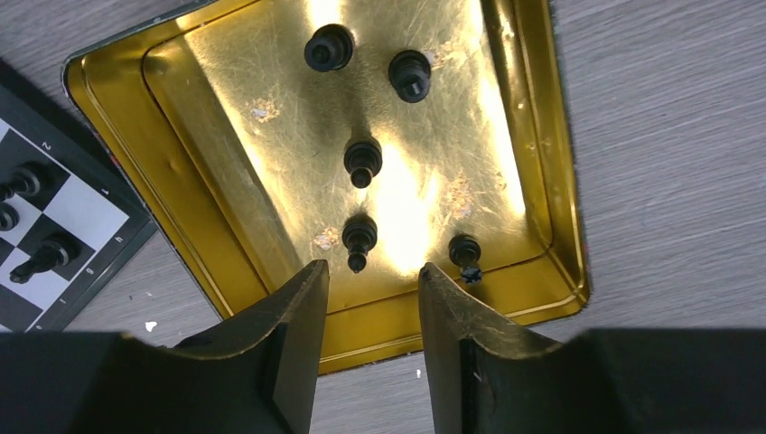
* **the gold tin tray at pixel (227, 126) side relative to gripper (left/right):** left
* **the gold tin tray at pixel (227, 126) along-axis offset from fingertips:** 7.8 centimeters
